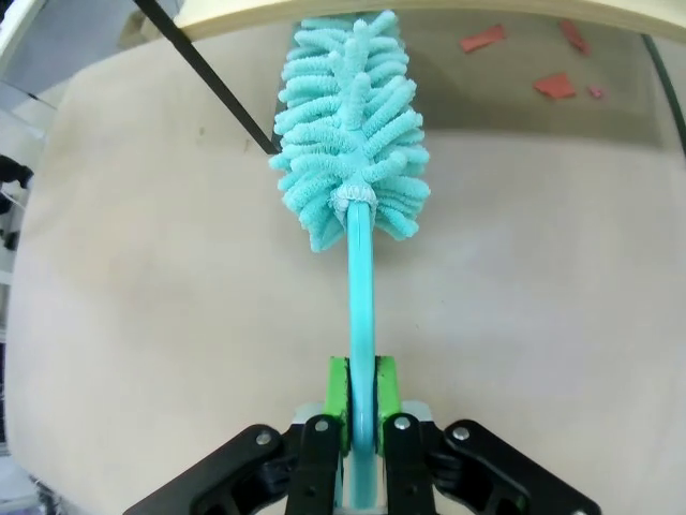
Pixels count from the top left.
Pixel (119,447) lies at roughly 34 centimeters from the camera.
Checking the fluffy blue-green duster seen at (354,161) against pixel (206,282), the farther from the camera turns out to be pixel (206,282).
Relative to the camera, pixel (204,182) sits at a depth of 36 centimeters.
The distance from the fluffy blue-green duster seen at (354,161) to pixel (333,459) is 11 centimeters.
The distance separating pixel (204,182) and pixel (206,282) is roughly 10 centimeters.
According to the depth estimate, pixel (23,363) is 43 centimeters from the camera.
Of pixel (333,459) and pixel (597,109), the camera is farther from pixel (597,109).
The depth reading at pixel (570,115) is 25 centimeters.
